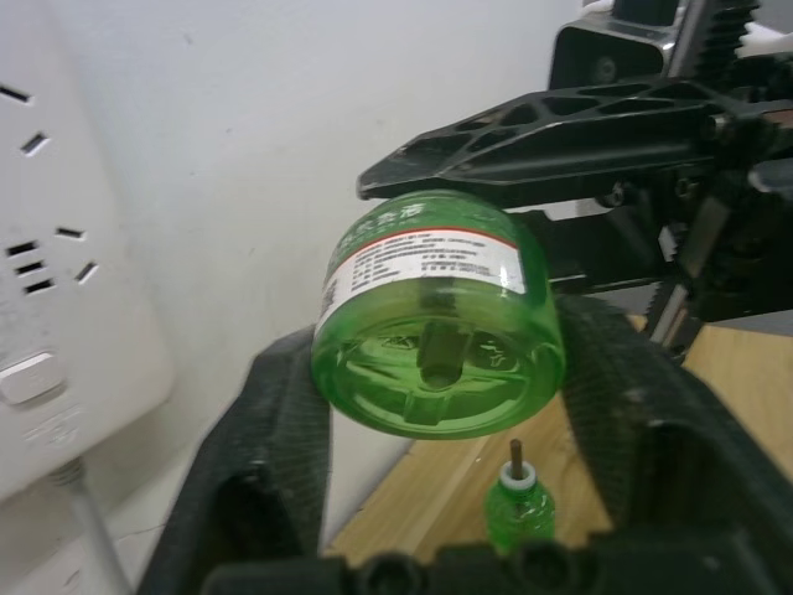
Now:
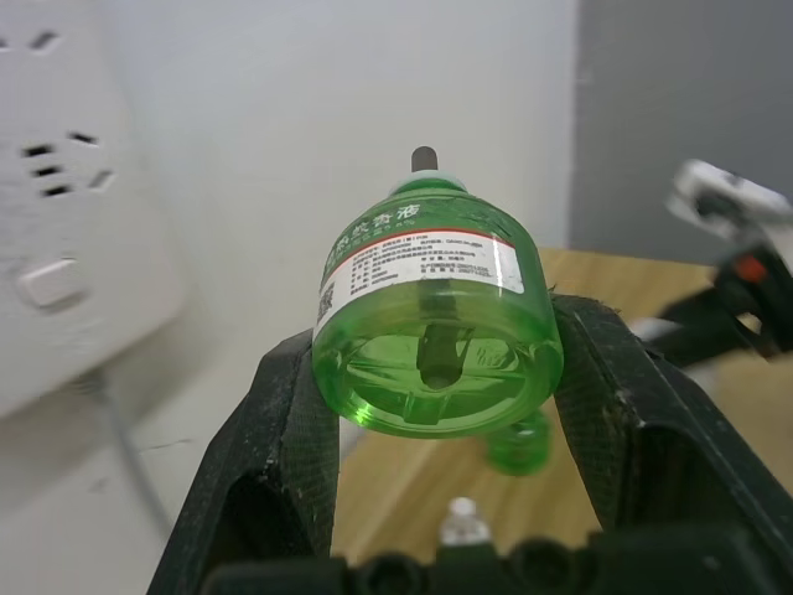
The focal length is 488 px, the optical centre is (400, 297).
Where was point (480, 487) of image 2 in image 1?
hidden
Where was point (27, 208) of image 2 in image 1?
[6, 306]
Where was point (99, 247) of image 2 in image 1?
[81, 338]
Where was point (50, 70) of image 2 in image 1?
[39, 169]
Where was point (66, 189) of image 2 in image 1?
[48, 283]
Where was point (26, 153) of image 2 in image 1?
[10, 251]
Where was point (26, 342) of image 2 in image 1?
out of view
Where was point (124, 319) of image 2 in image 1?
[104, 409]
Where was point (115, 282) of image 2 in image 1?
[96, 372]
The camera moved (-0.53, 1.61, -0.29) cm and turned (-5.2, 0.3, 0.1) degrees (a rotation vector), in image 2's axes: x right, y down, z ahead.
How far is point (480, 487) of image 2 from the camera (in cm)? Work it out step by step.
In image 1: hidden, so can't triangulate
Depth by eye ≈ 30.4 cm
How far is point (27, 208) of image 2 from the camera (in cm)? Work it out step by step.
In image 1: (6, 306)
Lens distortion: too large to triangulate
Depth by eye ≈ 14.1 cm
